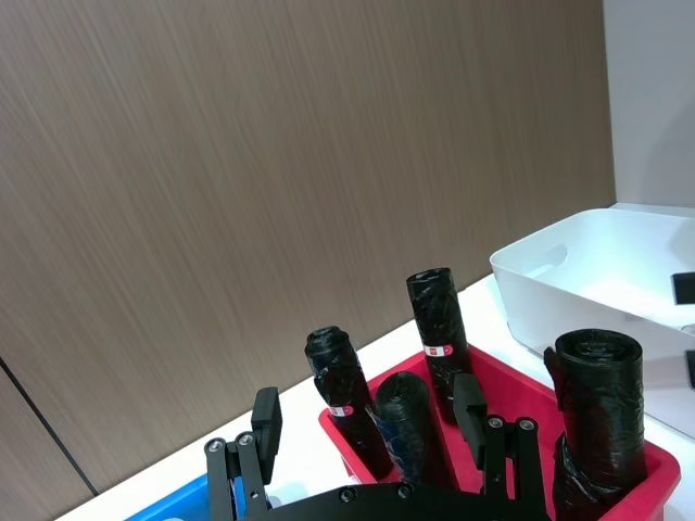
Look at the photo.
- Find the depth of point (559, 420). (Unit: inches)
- 14.1 in.
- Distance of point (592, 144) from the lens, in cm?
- 79.8 cm.
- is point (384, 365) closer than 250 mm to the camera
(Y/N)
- N.
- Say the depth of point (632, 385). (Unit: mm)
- 249 mm.
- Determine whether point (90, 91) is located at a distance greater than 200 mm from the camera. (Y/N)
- Y.
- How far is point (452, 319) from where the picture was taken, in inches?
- 16.4 in.
